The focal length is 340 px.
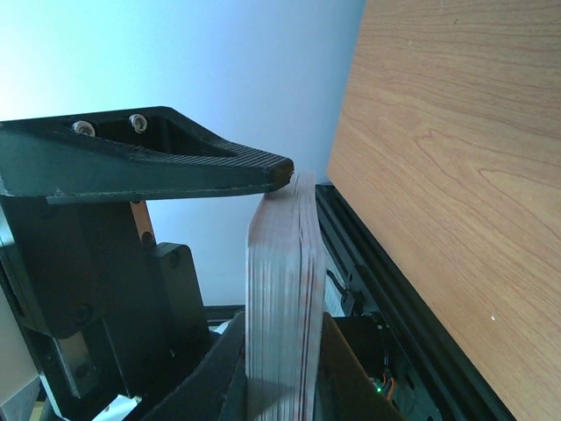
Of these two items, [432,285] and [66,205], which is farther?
[432,285]

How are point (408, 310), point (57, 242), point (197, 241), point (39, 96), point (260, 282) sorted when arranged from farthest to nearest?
point (197, 241)
point (39, 96)
point (408, 310)
point (57, 242)
point (260, 282)

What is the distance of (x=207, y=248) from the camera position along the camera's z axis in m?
0.622

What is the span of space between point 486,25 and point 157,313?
0.284 meters

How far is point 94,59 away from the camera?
0.452 m

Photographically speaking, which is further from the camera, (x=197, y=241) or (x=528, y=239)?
(x=197, y=241)

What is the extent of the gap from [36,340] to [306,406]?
0.104 m

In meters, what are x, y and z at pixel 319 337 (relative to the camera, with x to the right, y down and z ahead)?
(0.007, 0.024, 0.064)

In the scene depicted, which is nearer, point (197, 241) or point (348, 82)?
point (348, 82)

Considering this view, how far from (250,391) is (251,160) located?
5.6 centimetres

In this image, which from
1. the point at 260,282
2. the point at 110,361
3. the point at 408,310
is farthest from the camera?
the point at 408,310

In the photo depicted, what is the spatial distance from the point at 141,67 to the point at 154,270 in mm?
412

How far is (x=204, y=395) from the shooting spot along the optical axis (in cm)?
5.4

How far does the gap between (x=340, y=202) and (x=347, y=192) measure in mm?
63

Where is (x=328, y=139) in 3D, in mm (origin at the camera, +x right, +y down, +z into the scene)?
(77, -114, 558)

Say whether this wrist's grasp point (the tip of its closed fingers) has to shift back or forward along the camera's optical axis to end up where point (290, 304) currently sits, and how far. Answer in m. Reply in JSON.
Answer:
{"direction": "back", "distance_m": 0.033}

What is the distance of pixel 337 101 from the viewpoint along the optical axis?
52.9 cm

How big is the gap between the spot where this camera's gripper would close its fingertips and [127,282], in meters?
0.076

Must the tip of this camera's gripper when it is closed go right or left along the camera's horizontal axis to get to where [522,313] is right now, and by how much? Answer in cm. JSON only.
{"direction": "right", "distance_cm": 14.7}

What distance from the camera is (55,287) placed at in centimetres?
10.8

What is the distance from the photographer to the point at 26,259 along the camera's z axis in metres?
0.101

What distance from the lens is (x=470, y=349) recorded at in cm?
24.6

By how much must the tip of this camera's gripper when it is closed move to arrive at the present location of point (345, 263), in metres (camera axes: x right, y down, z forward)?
(0.085, 0.037, 0.361)

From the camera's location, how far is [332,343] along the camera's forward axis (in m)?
0.072

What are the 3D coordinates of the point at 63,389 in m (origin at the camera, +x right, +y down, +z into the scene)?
(-0.082, 0.068, 0.128)

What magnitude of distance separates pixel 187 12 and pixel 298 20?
0.149 metres

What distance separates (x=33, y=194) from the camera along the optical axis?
0.091 meters
